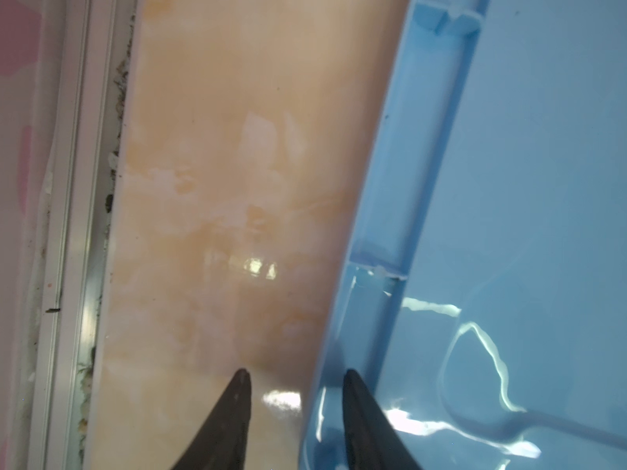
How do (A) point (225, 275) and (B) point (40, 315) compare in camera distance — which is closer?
(A) point (225, 275)

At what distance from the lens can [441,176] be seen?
0.09 meters

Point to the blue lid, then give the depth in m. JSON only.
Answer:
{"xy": [539, 204], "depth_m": 0.093}

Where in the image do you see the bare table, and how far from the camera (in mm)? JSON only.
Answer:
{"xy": [213, 183], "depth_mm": 93}

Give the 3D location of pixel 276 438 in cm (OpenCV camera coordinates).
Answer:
(-1.5, 7.7, 10.5)

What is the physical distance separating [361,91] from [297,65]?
2.3cm

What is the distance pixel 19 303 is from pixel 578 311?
0.870ft

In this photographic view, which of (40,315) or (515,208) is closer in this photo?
(515,208)

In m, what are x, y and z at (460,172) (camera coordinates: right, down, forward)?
(0.048, -0.019, 0.090)

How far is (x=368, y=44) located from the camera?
90 millimetres

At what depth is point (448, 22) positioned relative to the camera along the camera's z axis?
84 mm

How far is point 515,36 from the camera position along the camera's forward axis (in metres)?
0.09

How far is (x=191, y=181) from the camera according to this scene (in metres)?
0.09

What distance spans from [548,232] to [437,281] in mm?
39

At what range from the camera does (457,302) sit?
0.313 feet

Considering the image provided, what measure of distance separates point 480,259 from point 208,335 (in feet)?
0.33

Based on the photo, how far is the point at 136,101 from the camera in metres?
0.09

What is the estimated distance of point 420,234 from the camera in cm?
9.2
